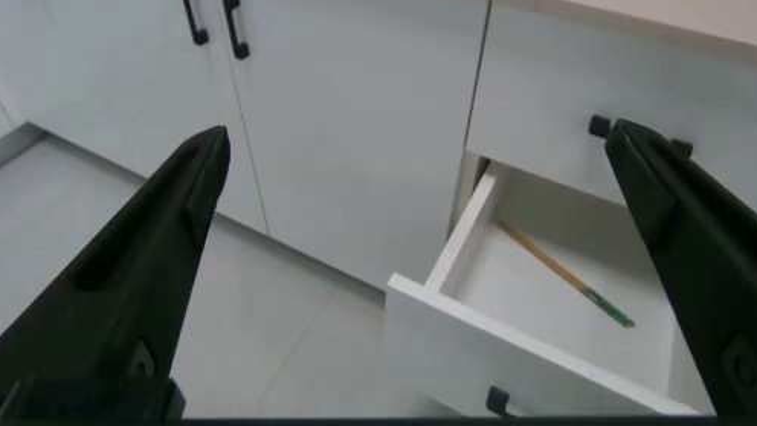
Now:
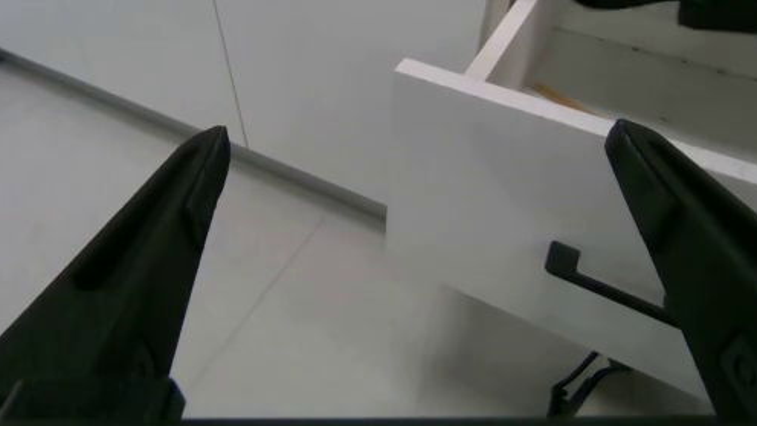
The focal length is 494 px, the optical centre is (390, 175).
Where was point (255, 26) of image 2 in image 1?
[279, 159]
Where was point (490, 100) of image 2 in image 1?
[447, 318]
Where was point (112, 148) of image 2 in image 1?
hidden
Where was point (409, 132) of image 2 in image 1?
[397, 317]
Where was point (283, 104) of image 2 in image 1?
[300, 212]
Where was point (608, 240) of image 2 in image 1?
[523, 395]
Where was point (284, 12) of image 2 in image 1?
[303, 155]
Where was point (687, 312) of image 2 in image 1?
on the gripper
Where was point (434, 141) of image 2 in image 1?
[413, 326]
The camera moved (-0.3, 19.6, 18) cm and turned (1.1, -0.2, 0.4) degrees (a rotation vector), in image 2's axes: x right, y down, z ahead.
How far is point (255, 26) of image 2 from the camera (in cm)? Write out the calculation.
Same point in image 1: (279, 159)
Lens distortion: small
Corrected for the turn = (279, 159) rotated by (-1.1, 0.2, -0.4) degrees = (281, 169)
Disparity in y = 169 - 26 = 143 px
Pixels from centre = 169 - 175 = -6 px
Depth = (focal length * move down - pixels from centre * move ahead) / disparity = (494 * 19.6 - (-6) * 18) / 143 = (9682.4 - (-108)) / 143 = 9790.4 / 143 = 68.5 cm
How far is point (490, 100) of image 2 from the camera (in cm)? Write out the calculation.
Same point in image 1: (447, 318)
Lens distortion: small
Corrected for the turn = (447, 318) rotated by (-1.1, 0.2, -0.4) degrees = (450, 328)
Disparity in y = 328 - 100 = 228 px
Pixels from centre = 328 - 175 = 153 px
Depth = (focal length * move down - pixels from centre * move ahead) / disparity = (494 * 19.6 - 153 * 18) / 228 = (9682.4 - 2754) / 228 = 6928.4 / 228 = 30.4 cm
